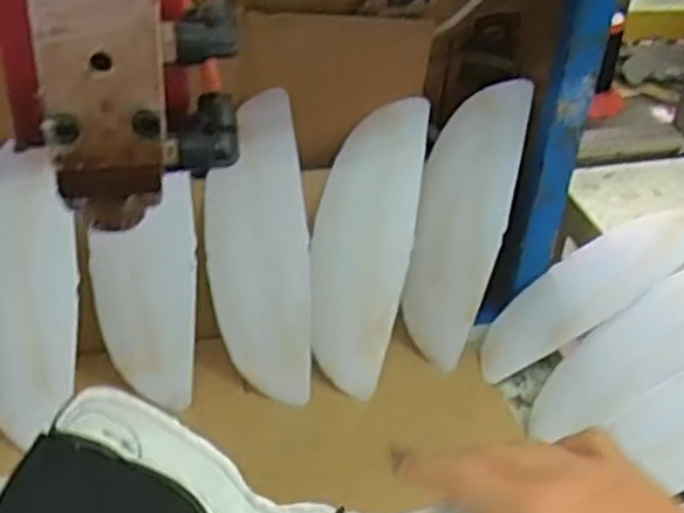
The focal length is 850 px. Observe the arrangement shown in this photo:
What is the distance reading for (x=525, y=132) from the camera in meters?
0.624

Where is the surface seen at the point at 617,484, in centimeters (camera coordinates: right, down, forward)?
(9.8, 8.1, 29.7)

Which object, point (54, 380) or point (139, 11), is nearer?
point (139, 11)

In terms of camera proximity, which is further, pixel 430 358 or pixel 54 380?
pixel 430 358

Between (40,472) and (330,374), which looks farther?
(330,374)

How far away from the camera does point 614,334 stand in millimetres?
615

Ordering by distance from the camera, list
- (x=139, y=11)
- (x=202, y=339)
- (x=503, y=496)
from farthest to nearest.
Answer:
(x=202, y=339) → (x=503, y=496) → (x=139, y=11)

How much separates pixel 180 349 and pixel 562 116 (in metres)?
0.316

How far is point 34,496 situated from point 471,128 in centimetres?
41.3

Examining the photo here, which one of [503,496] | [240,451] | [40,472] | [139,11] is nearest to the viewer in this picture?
[139,11]

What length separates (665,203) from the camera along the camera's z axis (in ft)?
2.450

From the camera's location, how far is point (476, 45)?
2.165 feet

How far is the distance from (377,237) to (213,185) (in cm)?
12.5

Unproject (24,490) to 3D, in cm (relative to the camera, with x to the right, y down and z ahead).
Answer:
(-12.8, 9.4, 34.8)

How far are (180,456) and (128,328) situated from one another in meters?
0.235

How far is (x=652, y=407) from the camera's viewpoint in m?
0.569

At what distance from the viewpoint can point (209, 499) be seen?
0.367 meters

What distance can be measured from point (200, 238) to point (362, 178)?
0.126 metres

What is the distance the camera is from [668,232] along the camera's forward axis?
669 millimetres

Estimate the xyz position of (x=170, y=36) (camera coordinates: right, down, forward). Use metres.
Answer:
(-0.052, -0.067, 0.261)

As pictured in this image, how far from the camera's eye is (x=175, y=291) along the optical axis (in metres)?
0.595

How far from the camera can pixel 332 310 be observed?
633 mm

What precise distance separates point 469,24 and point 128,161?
43.5cm
